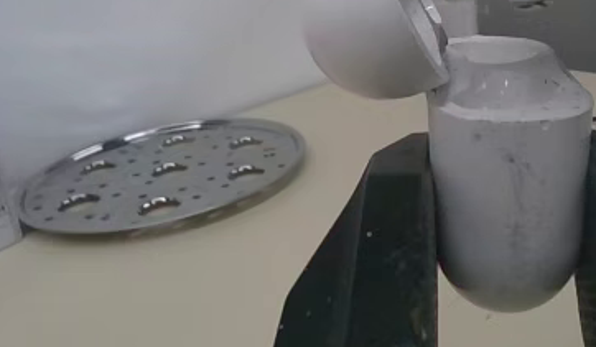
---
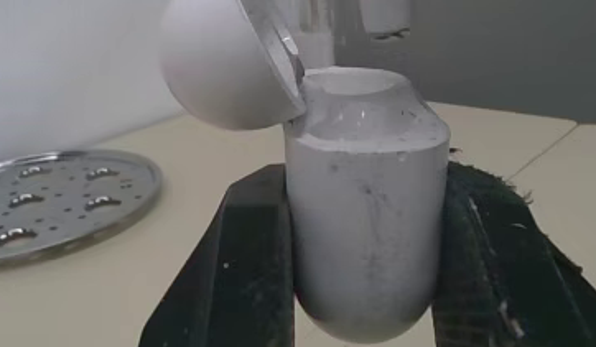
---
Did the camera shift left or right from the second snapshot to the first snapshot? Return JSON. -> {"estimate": "left"}
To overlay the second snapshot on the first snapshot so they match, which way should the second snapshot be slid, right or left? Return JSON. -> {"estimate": "right"}
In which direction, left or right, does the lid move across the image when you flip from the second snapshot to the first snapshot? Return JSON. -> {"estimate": "right"}
